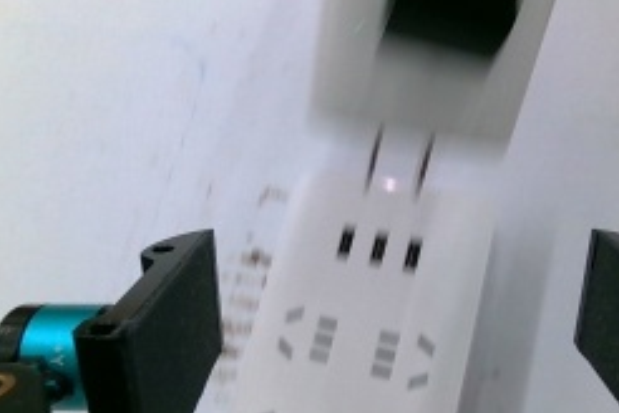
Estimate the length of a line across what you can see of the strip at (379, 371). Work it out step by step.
Physical size ≈ 8.3 cm
Edges: (251, 344), (458, 388)
Size in the image = sqrt((458 - 251)^2 + (388 - 344)^2) = 212 px
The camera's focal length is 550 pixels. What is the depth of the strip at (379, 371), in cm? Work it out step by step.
Distance from the camera = focal length * physical size / size in the image = 550 * 8.3 / 212 = 21.5 cm
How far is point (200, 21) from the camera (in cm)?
31.2
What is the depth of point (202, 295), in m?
0.112
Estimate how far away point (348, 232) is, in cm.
22.6
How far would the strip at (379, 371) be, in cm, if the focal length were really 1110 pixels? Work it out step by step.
Distance from the camera = focal length * physical size / size in the image = 1110 * 8.3 / 212 = 43.5 cm
